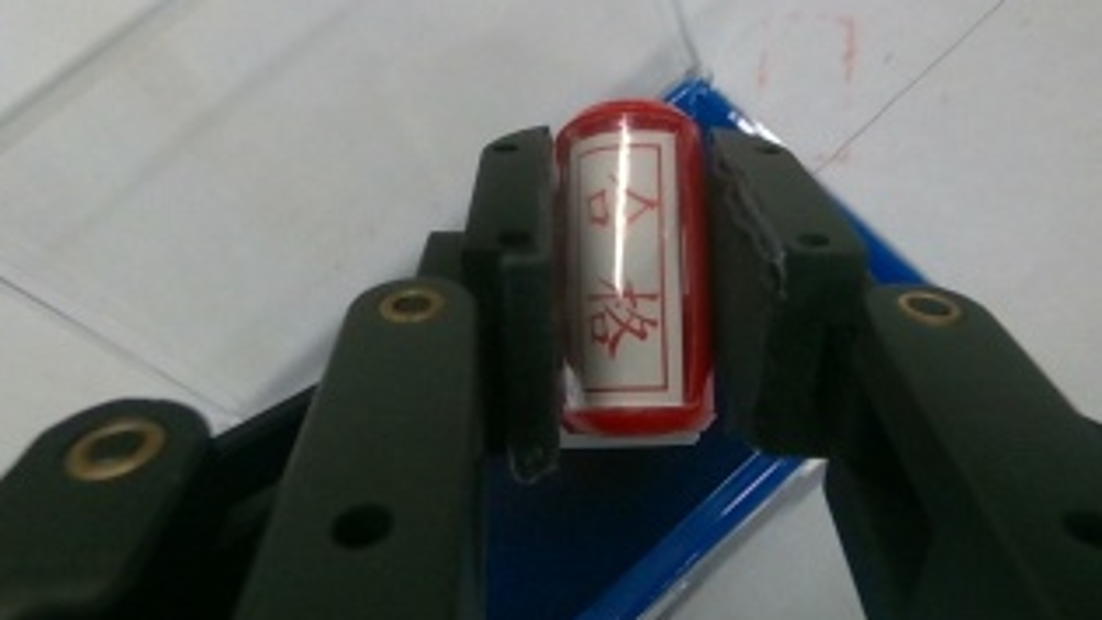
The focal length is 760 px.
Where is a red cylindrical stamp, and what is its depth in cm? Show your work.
Location: (631, 159)
Edges: (628, 102), (639, 435)
Size in the image = √((639 - 628)² + (435 - 102)²) = 333 px
Actual size ≈ 4.6 cm
Depth = focal length · actual size / size in the image = 760 · 4.6 / 333 = 10.5 cm
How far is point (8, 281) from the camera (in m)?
0.210
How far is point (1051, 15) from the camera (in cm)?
19.8
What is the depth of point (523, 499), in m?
0.163
